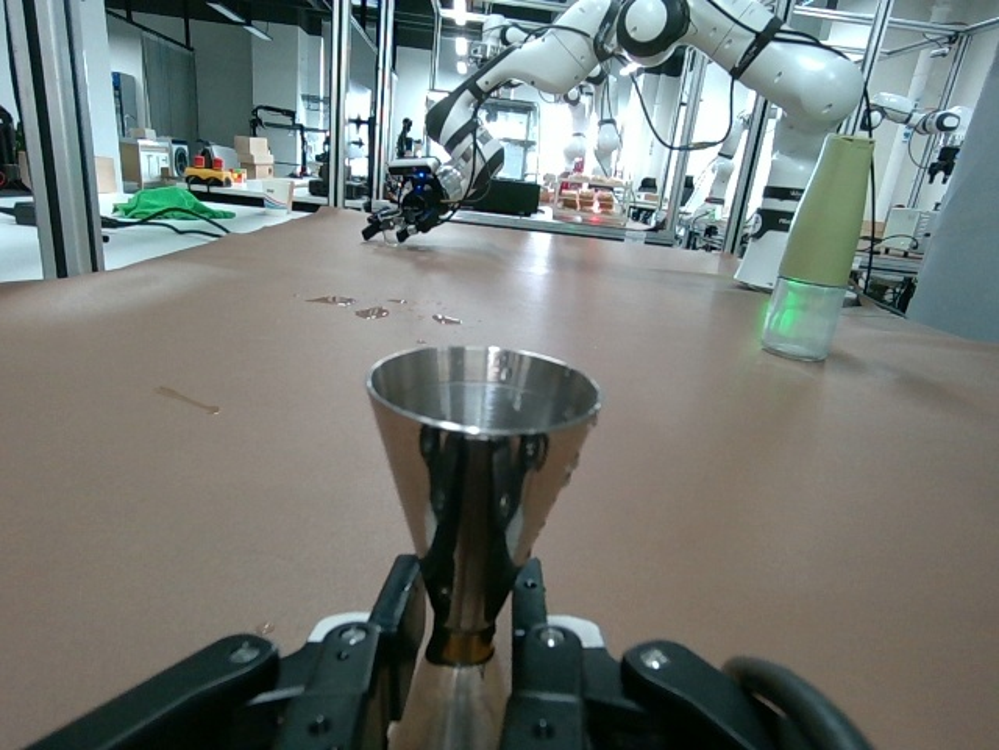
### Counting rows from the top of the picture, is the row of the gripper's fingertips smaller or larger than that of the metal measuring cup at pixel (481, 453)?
larger

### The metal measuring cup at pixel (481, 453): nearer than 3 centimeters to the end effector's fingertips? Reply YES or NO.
NO

